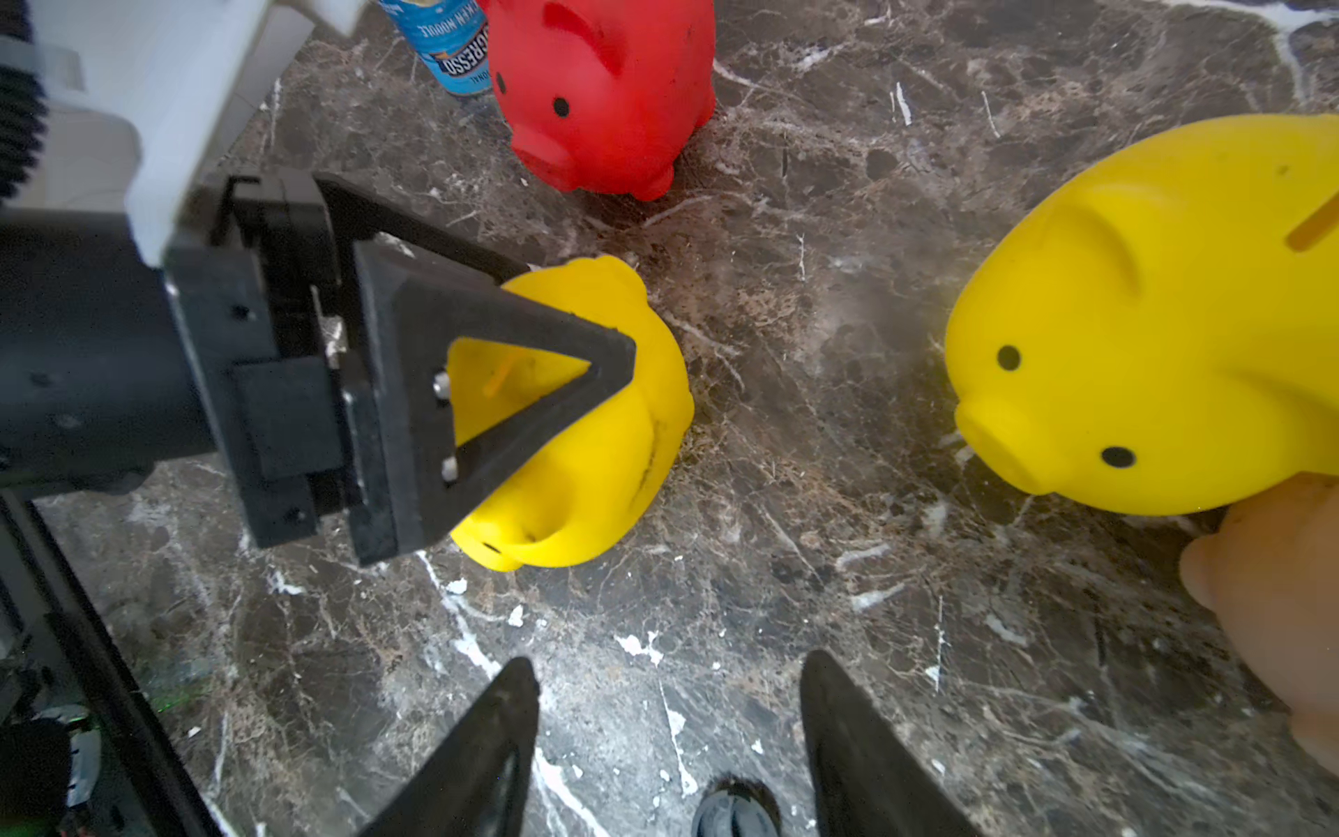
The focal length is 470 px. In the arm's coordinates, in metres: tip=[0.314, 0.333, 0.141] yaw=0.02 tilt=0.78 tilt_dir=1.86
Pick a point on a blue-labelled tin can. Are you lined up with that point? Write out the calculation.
Blue-labelled tin can: at (443, 27)
Where the gripper would land, going straight down: (740, 617)
Error right in the picture ~ -0.165 m
Error up in the picture ~ 0.319 m
Picture right, in the arm's axes = (cos(yaw), sin(yaw)) = (cos(0.02), sin(0.02)) = (1.000, 0.020)
Picture up, in the arm's axes = (-sin(yaw), cos(yaw)) = (-0.020, 1.000)
Move = error right * picture right + error up * picture up = -0.165 * (1.000, 0.020) + 0.319 * (-0.020, 1.000) = (-0.171, 0.316) m
New position = tip + move = (0.314, 0.333) + (-0.171, 0.316) = (0.143, 0.649) m
Distance to move = sqrt((-0.171)**2 + 0.316**2) = 0.359 m
Lined up (within 0.02 m)? 0.359 >= 0.02, so no
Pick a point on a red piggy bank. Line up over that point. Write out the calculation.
Red piggy bank: at (602, 68)
Where the gripper would land, going straight down: (740, 617)
Error right in the picture ~ -0.039 m
Error up in the picture ~ 0.206 m
Picture right, in the arm's axes = (cos(yaw), sin(yaw)) = (cos(0.02), sin(0.02)) = (1.000, 0.020)
Picture up, in the arm's axes = (-sin(yaw), cos(yaw)) = (-0.020, 1.000)
Move = error right * picture right + error up * picture up = -0.039 * (1.000, 0.020) + 0.206 * (-0.020, 1.000) = (-0.043, 0.205) m
New position = tip + move = (0.314, 0.333) + (-0.043, 0.205) = (0.271, 0.538) m
Distance to move = sqrt((-0.043)**2 + 0.205**2) = 0.209 m
Lined up before moving (within 0.02 m)? 0.209 >= 0.02, so no
